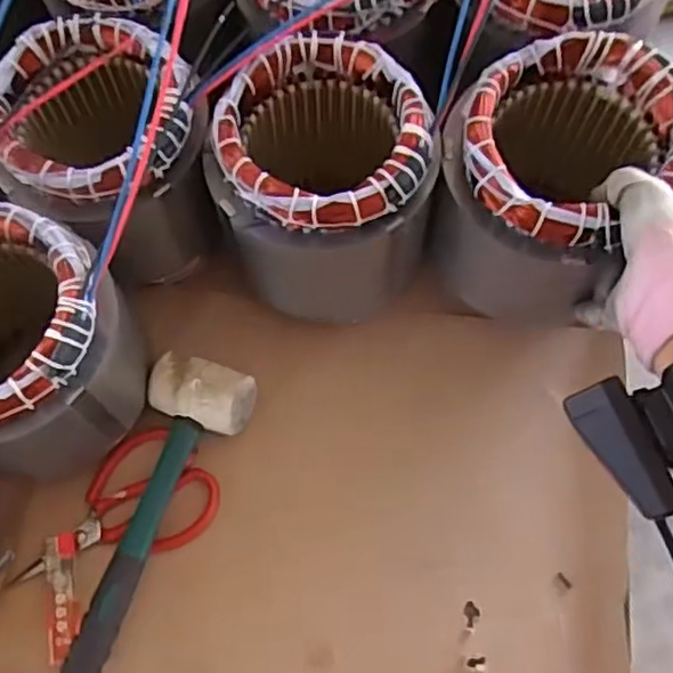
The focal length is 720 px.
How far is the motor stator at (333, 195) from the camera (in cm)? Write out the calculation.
Opposite edges: (319, 35), (321, 322)
Physical span ~ 20.6 cm
Apparent span = sqrt((321 - 319)**2 + (322 - 35)**2) = 287 px
Depth = focal length * physical span / apparent span = 720 * 20.6 / 287 = 51.7 cm
